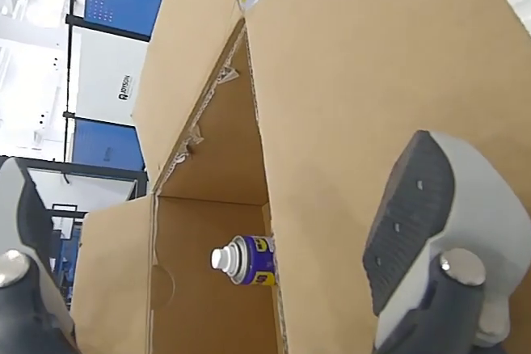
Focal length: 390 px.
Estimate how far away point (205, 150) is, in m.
0.405
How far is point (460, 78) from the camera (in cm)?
12.8
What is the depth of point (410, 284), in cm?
7.6
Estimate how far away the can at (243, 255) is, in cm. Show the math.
Physical size ≈ 4.1 cm
Opposite edges: (243, 236), (243, 285)
Size in the image = 285 - 236 = 49 px
Distance = focal length · physical size / size in the image = 390 · 4.1 / 49 = 32.6 cm
